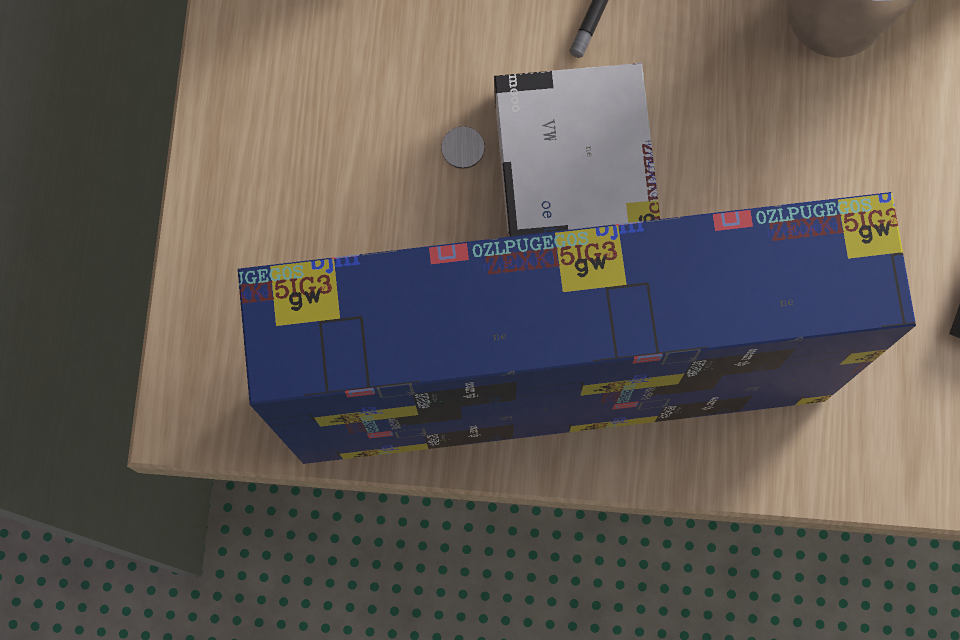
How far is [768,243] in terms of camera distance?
2.095 ft

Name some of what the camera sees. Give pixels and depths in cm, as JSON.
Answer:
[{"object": "coin", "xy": [463, 147], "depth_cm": 83.6}]

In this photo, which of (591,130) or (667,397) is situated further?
(591,130)

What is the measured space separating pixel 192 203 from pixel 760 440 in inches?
12.24

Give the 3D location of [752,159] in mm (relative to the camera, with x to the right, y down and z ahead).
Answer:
(140, -82, 835)

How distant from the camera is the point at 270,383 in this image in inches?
24.74

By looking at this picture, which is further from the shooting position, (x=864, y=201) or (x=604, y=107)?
(x=604, y=107)

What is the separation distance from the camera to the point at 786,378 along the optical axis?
72.1cm

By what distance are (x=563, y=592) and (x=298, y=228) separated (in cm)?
94.2

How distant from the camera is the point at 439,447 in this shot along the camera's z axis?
80.3 cm

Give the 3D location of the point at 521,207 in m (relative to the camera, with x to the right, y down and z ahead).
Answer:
(0.020, -0.055, 0.803)

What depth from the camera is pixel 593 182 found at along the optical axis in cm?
80.5

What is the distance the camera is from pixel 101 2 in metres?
1.149

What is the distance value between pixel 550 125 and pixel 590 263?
0.190m

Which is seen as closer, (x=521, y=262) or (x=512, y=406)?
(x=521, y=262)

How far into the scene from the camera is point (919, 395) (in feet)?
2.651

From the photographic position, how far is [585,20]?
0.844m

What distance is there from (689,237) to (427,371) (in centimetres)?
11.6
